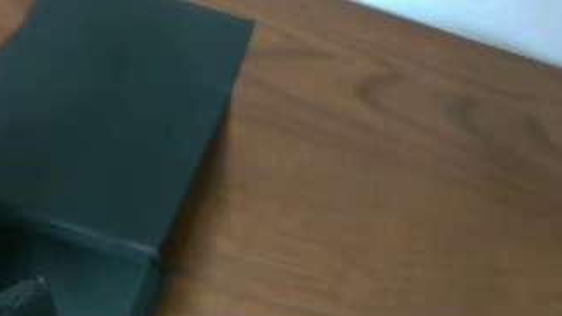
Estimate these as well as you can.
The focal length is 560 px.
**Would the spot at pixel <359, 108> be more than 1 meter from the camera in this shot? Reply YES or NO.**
NO

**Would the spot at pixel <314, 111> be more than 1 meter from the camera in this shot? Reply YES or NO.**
NO

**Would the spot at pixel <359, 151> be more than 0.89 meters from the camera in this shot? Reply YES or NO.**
NO

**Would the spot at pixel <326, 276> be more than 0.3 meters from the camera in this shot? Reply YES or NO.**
YES

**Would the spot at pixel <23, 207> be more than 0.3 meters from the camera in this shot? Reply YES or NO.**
YES

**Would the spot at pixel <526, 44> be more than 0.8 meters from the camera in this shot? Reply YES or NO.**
NO

